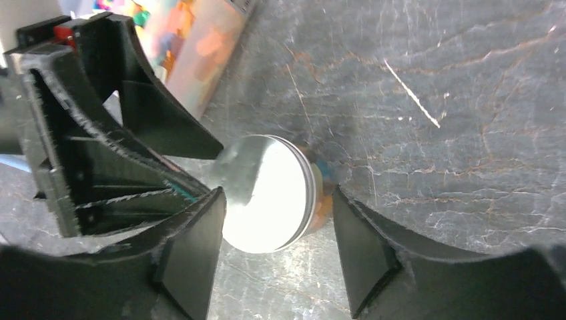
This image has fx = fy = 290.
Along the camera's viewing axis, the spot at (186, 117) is 22.1 cm out.
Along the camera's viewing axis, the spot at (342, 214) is 12.3 cm out.
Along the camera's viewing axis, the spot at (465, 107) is 20.1 cm out.
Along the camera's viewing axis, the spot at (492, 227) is 18.9 cm out.
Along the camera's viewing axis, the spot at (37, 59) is 11.1 cm out.
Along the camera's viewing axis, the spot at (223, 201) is 14.2 cm out.
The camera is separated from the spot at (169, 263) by 7.4 cm.
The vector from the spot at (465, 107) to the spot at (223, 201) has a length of 17.8 cm.
